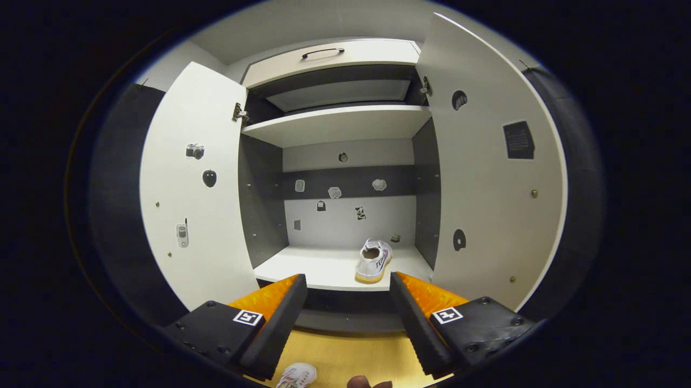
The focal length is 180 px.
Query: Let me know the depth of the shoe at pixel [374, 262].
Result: About 0.376 meters.
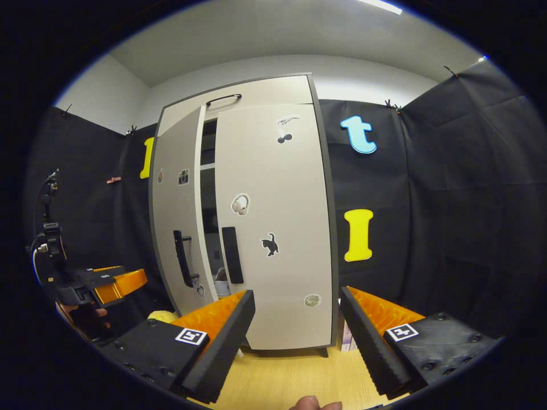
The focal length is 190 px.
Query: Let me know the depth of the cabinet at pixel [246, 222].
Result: About 0.413 meters.
